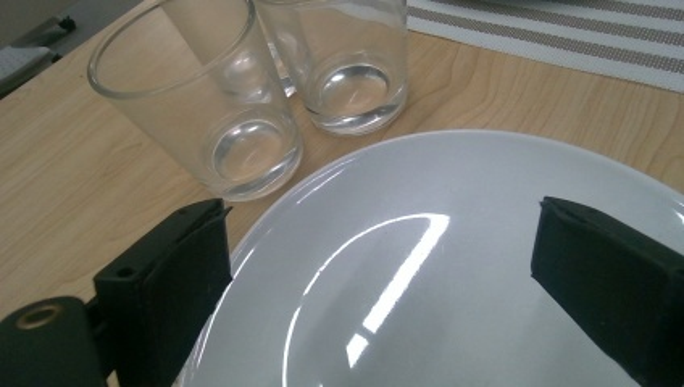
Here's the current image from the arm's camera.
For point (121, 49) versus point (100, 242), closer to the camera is point (121, 49).
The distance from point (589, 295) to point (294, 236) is four inches.
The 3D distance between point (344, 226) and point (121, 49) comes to five inches.
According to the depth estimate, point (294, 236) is six inches from the camera.
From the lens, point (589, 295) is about three inches away.
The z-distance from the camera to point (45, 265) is eight inches.
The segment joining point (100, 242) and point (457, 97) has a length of nine inches.
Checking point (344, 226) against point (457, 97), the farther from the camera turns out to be point (457, 97).
